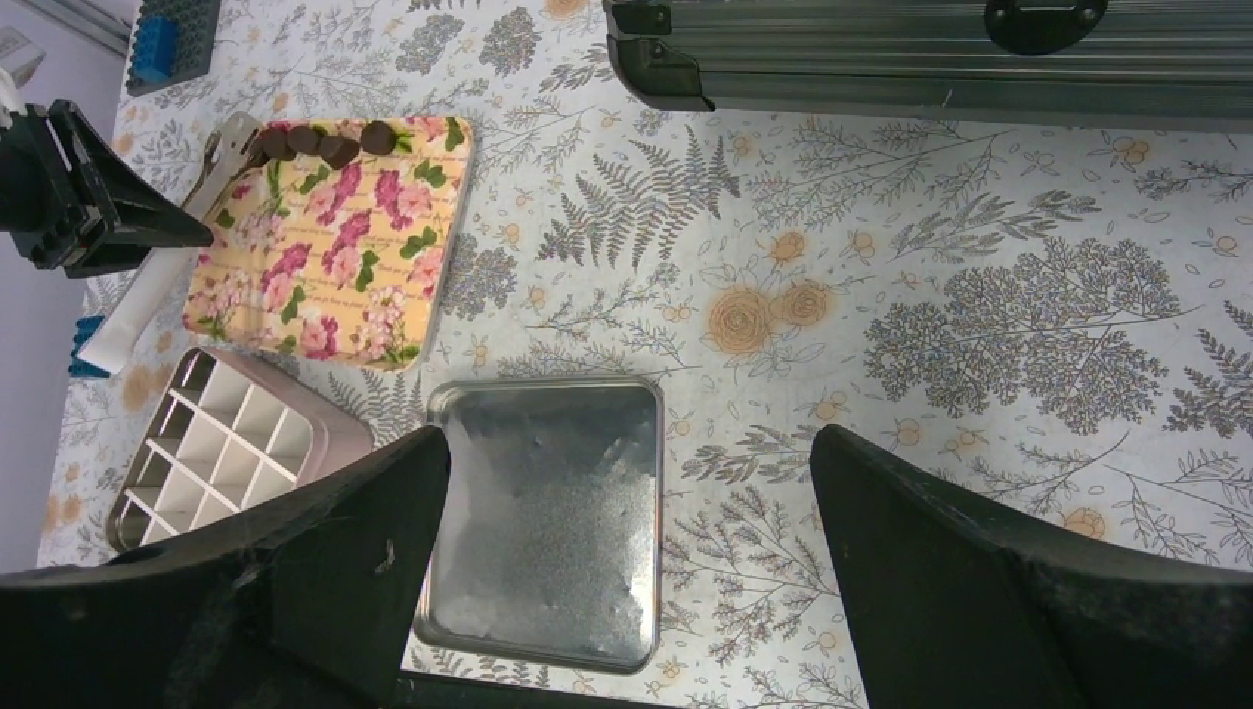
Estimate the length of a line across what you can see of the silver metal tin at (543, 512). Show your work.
Physical size ≈ 18.6 cm
Endpoints: (534, 659), (552, 381)
Size in pixels = sqrt((552 - 534)^2 + (659 - 381)^2) = 279 px
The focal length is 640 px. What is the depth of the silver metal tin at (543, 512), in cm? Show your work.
Distance from the camera = focal length * physical size / size in pixels = 640 * 18.6 / 279 = 42.7 cm
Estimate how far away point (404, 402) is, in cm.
50.1
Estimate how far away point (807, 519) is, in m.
0.373
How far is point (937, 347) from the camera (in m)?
0.363
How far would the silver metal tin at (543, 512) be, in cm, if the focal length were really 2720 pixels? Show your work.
Distance from the camera = focal length * physical size / size in pixels = 2720 * 18.6 / 279 = 181.3 cm
